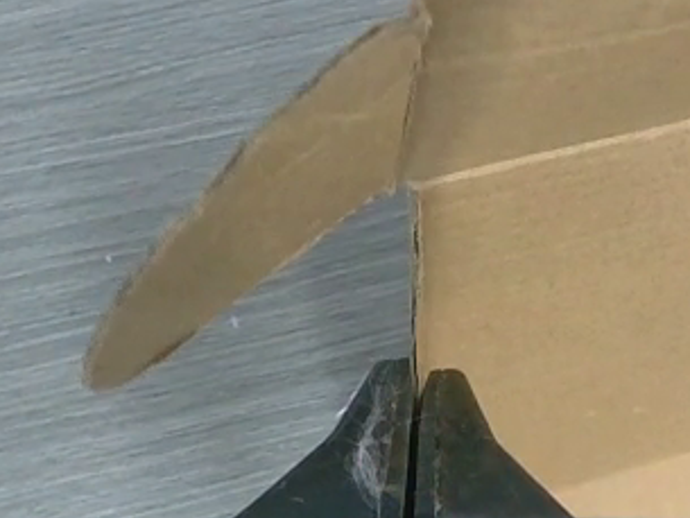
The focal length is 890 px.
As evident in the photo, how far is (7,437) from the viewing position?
0.352 meters

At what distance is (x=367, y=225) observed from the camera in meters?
0.363

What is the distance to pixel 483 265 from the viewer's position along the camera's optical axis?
0.527ft

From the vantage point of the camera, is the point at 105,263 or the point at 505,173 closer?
the point at 505,173

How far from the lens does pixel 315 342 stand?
0.357m

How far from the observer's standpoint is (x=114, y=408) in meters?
0.353

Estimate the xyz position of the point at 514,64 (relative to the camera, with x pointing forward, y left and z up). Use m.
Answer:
(0.114, -0.022, 0.025)

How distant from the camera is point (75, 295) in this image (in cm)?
35.8

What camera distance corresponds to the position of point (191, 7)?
1.219 ft

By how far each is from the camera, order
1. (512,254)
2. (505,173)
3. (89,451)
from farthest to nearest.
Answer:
(89,451) → (512,254) → (505,173)

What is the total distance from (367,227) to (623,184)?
21.7 centimetres

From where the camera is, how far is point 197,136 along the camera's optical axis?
366 mm

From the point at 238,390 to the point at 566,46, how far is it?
0.868ft

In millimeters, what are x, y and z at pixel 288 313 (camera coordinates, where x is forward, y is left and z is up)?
(358, 22, -22)

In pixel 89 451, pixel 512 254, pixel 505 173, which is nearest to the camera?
pixel 505 173

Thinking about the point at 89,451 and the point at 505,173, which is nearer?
the point at 505,173

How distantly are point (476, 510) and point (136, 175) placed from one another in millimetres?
300

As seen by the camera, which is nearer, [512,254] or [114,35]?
[512,254]

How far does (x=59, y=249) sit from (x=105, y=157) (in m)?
0.041

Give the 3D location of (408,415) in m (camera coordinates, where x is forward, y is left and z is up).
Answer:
(0.118, -0.009, -0.021)

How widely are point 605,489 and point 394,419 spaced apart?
254 millimetres

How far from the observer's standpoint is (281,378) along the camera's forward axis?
0.356 m

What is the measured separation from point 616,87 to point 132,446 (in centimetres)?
27.6
